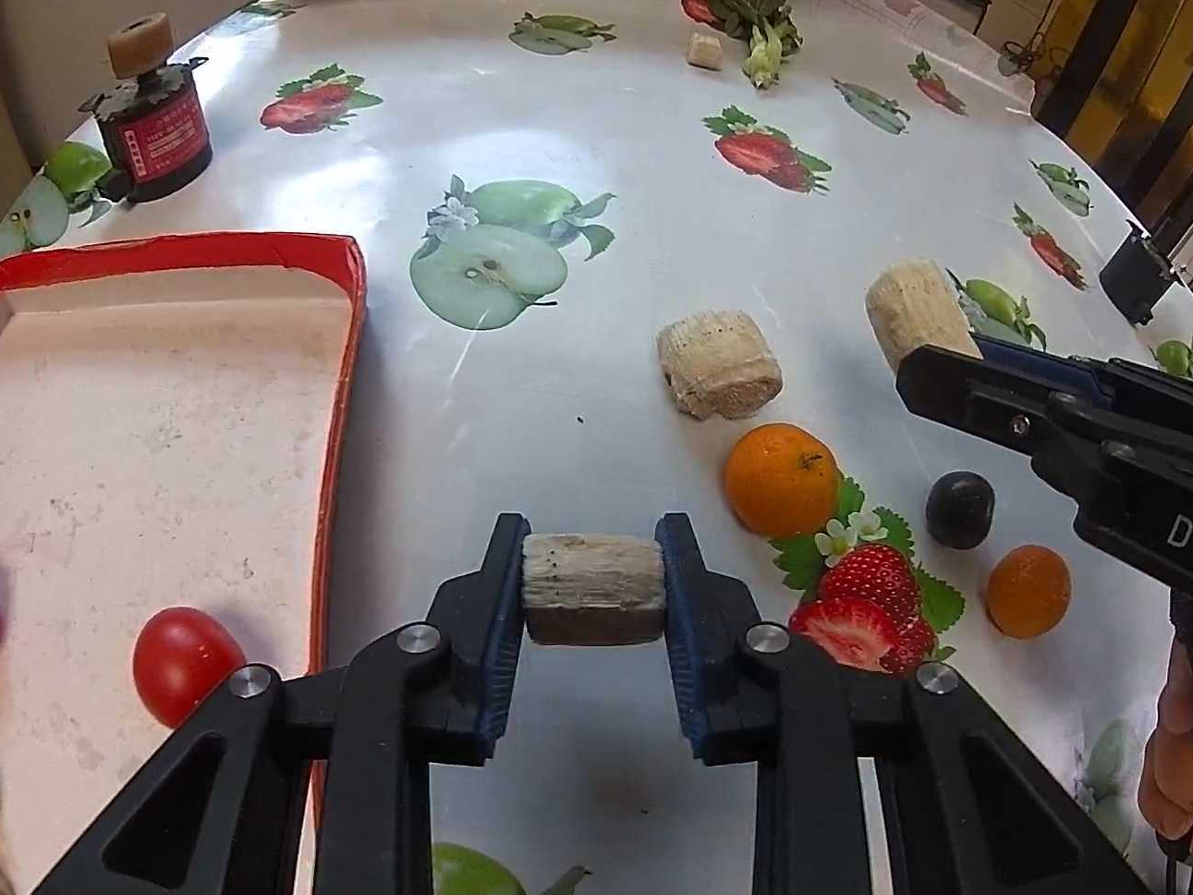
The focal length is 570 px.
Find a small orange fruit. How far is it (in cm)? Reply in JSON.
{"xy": [781, 476], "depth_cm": 15.0}
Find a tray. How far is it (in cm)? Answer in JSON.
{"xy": [123, 422], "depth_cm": 14.8}
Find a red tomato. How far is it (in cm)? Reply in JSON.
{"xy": [185, 651], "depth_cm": 9.6}
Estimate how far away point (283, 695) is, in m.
0.065
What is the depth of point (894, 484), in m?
0.186
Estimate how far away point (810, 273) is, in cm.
24.5
